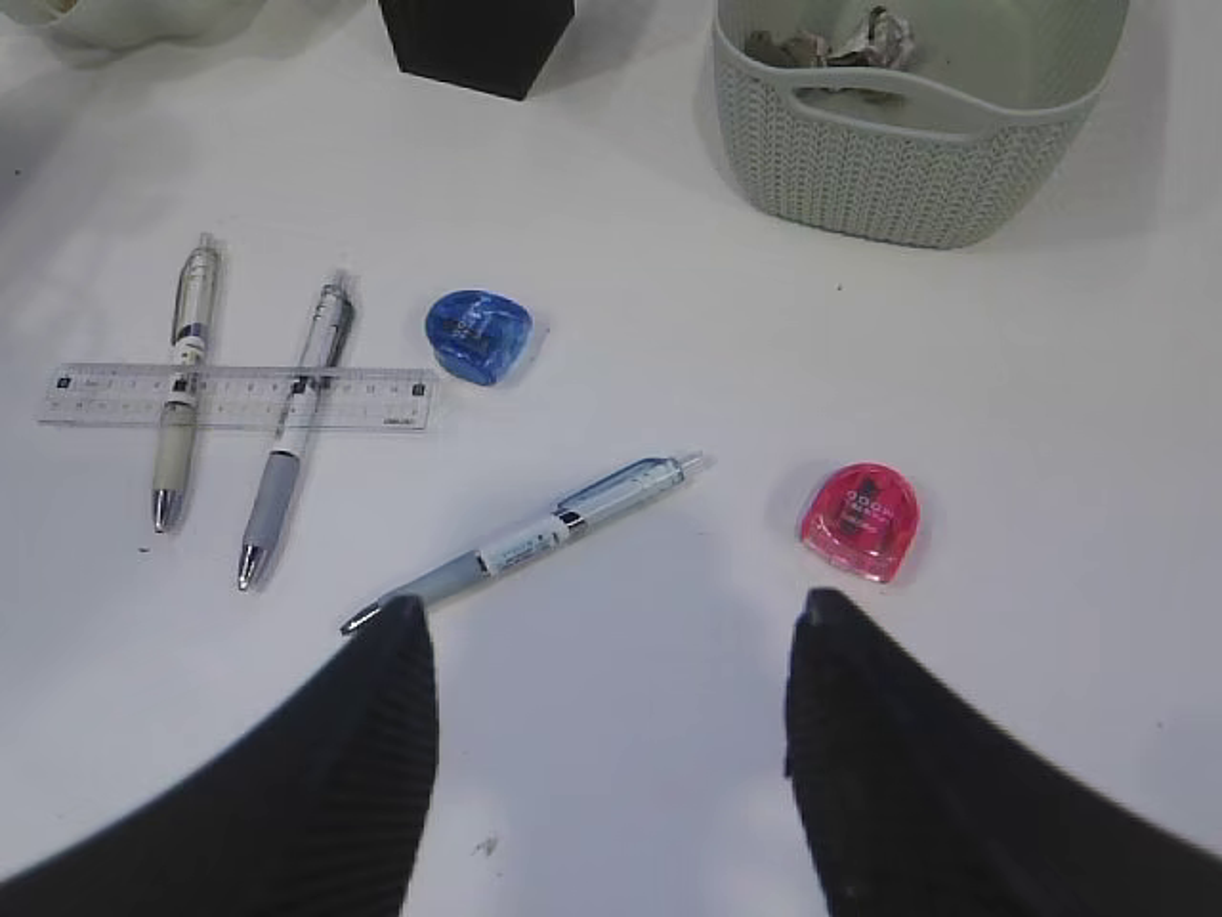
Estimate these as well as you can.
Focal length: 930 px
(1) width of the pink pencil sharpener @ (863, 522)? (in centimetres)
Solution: 3.7 centimetres.
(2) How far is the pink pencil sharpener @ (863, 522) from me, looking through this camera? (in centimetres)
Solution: 33.8 centimetres.
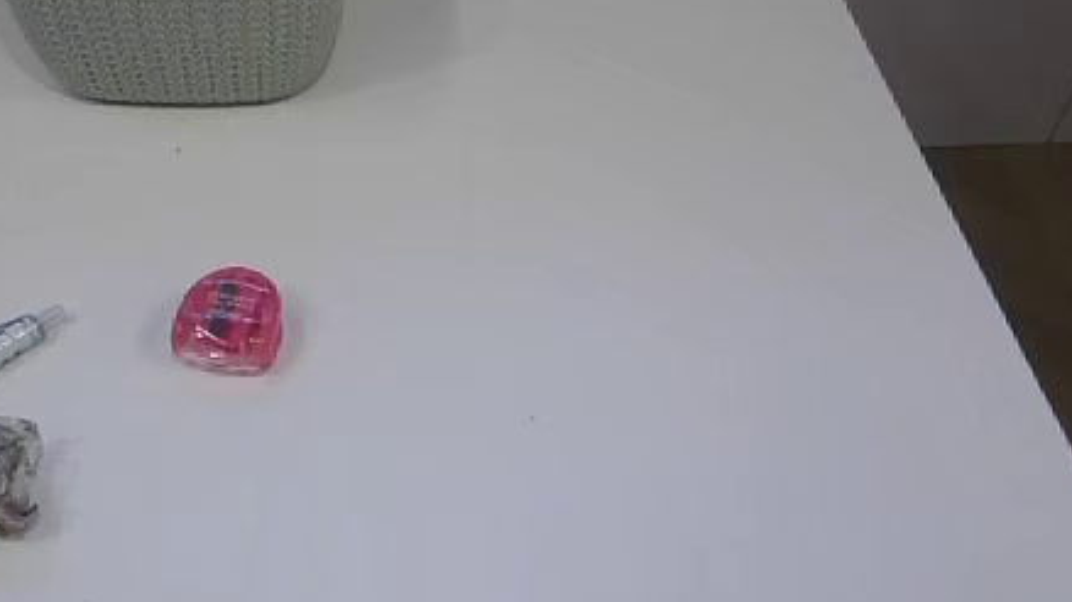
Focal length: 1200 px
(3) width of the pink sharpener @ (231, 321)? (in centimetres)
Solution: 3.9 centimetres.
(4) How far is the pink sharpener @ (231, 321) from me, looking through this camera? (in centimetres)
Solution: 43.0 centimetres.
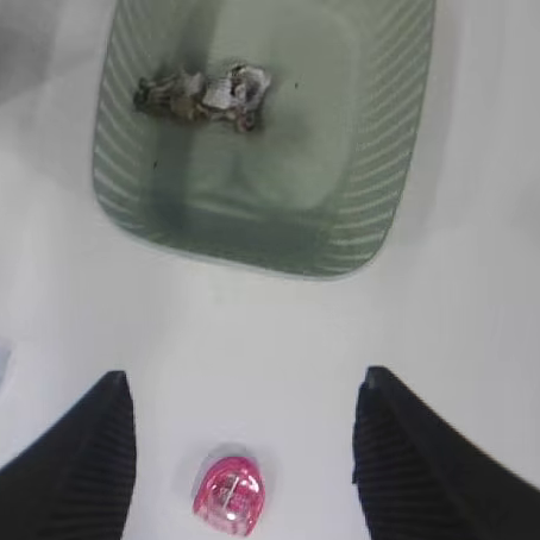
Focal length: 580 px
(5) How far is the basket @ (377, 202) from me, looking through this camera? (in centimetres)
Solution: 30.7 centimetres.
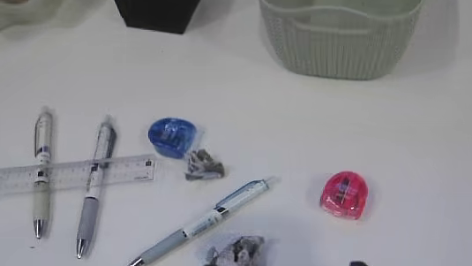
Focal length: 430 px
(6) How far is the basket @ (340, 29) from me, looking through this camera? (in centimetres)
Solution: 37.8 centimetres.
